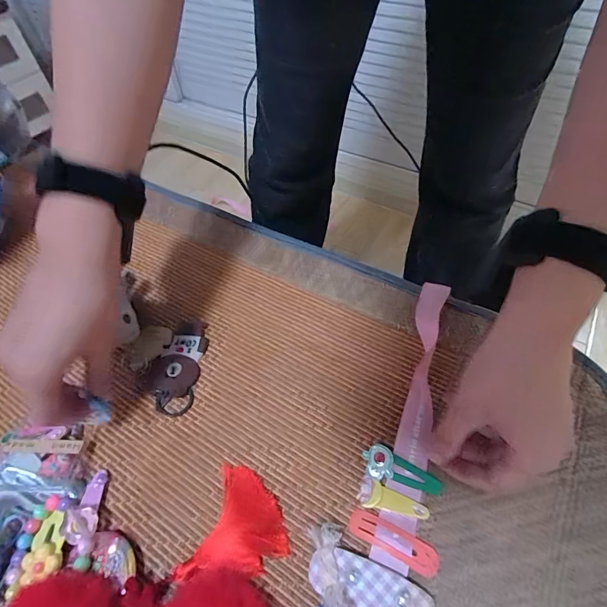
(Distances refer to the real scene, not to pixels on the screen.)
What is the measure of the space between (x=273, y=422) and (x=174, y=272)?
0.197m

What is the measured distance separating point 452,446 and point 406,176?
101.0 centimetres

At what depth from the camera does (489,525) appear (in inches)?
9.61

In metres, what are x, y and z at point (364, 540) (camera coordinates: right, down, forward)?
(0.040, 0.155, 0.246)

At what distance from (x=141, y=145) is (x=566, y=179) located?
276 mm

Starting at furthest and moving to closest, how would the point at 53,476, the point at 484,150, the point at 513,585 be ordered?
the point at 484,150 → the point at 53,476 → the point at 513,585

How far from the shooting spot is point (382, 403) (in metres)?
0.300

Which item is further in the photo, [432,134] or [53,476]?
[432,134]

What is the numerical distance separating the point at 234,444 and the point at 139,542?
88mm

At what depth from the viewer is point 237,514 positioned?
26.1cm

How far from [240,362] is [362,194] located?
0.902m

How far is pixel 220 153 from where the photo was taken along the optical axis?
2.221 feet

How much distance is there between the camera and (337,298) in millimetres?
358

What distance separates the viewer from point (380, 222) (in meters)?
1.109

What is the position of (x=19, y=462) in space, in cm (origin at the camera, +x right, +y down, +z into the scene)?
(-21.5, 12.0, 28.3)

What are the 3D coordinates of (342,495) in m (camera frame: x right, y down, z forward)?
(0.028, 0.136, 0.265)

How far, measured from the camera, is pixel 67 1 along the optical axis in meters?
0.231

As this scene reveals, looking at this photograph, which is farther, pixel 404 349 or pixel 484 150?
pixel 484 150

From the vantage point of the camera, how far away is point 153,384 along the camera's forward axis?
1.035ft

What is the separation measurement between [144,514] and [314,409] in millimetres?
144

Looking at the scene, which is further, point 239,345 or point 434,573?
point 239,345

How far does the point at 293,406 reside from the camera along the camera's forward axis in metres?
0.307

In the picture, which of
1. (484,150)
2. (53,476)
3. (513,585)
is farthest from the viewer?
(484,150)
